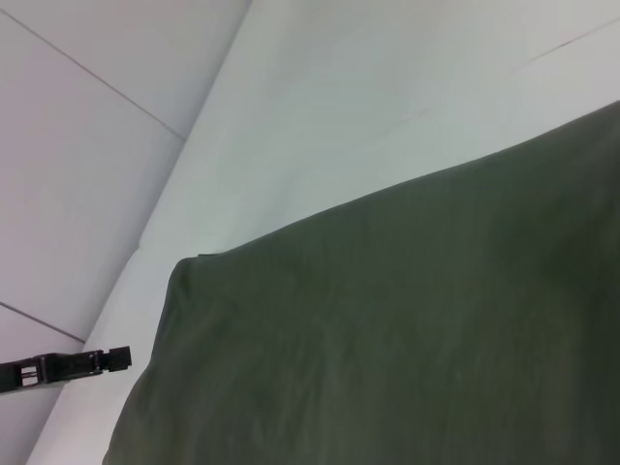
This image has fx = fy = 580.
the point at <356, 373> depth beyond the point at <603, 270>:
9.5 cm
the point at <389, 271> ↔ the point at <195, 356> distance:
23.1 cm
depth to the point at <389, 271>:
39.0 cm
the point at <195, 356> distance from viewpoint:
53.5 cm
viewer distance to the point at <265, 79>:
84.8 cm
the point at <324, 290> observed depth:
44.0 cm
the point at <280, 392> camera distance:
41.3 cm
